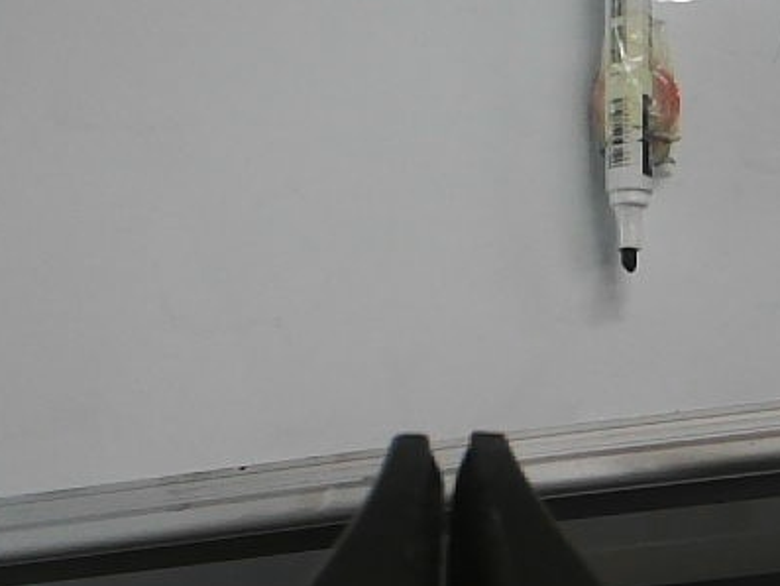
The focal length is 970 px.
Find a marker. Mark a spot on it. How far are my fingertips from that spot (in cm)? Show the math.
Where the fingertips would meet: pixel (443, 503), depth ≈ 11.6 cm
Marker: pixel (627, 69), depth ≈ 32.0 cm
Ahead = object depth - fingertip depth = 32.0 - 11.6 = 20.4 cm
Right of the fingertips ≈ 6.0 cm
Down from the fingertips ≈ -8.5 cm
Straight-line distance = √(ahead² + right² + down²) = √(20.4² + 6.0² + (-8.5)²) = 22.9 cm
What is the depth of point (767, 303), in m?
0.32
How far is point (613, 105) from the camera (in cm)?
31.9
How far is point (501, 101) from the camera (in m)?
0.35
